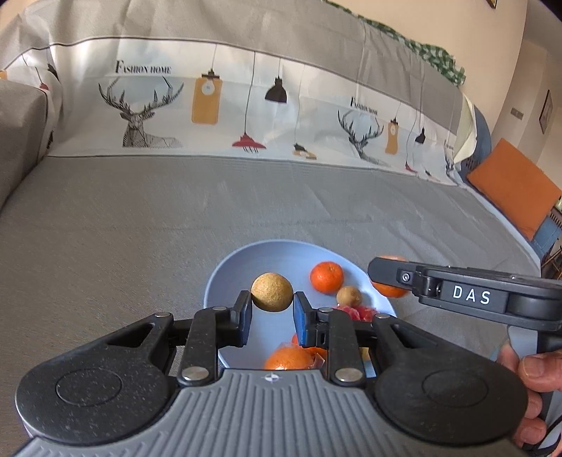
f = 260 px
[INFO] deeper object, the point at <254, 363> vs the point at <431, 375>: point at <254, 363>
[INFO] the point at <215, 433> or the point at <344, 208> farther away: point at <344, 208>
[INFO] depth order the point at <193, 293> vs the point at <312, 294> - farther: point at <312, 294>
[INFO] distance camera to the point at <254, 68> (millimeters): 520
